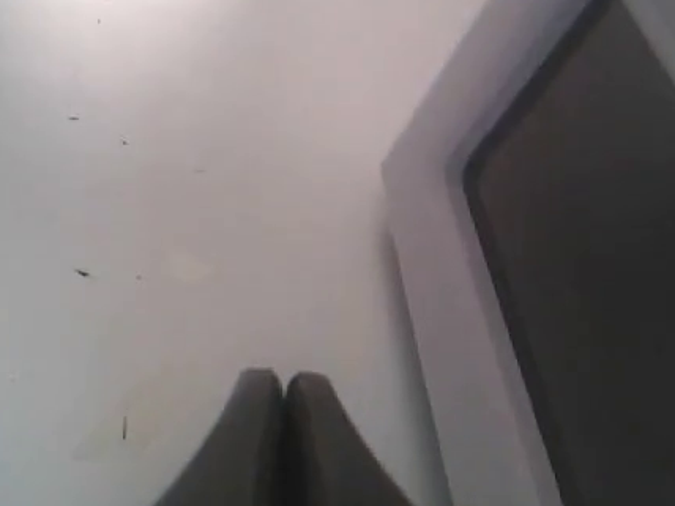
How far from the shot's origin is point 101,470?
32.7 centimetres

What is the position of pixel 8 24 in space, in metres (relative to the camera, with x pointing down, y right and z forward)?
(-0.142, -0.204, 0.468)

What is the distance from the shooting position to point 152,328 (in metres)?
0.378

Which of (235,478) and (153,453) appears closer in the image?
(235,478)

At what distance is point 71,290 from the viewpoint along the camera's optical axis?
1.222ft

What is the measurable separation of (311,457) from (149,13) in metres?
0.495

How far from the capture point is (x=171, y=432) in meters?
0.350

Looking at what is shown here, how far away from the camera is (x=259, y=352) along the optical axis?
1.298 ft

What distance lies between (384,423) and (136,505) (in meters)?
0.133

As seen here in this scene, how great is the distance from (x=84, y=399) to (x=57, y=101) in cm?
19.1

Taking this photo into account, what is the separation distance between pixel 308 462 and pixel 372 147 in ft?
1.489

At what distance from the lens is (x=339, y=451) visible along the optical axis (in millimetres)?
93

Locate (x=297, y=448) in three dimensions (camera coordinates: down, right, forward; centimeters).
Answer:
(2.4, -0.5, 9.7)

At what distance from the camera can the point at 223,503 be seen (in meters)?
0.080

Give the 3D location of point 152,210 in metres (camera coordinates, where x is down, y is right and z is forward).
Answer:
(-0.024, -0.103, 0.424)

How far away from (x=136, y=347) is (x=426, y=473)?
15.4cm

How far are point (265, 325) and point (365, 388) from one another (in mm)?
61

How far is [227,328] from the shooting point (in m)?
0.396

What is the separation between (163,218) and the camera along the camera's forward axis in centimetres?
42.4
